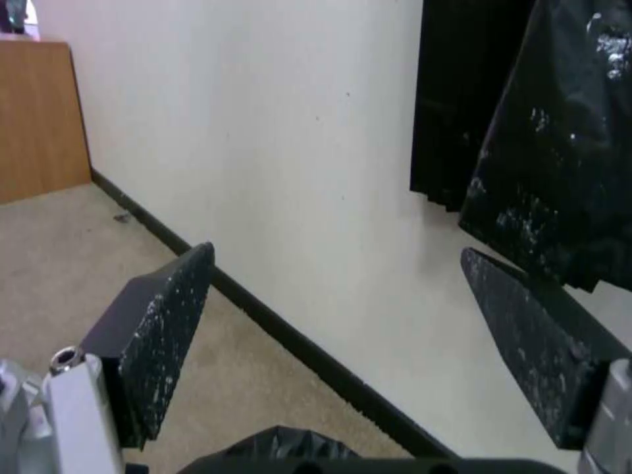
What depth does the camera see point (331, 237) at, in cm? Digits only. 61.4
Find the real distance, not the image one, between point (277, 284) and point (66, 293). In cm, please. Digits only. 62.4
Distance of point (66, 293) from the lens, in cm? Digits only. 89.4
If I'm looking through this camera, how far away is point (277, 284), in cm? Digits only. 75.8
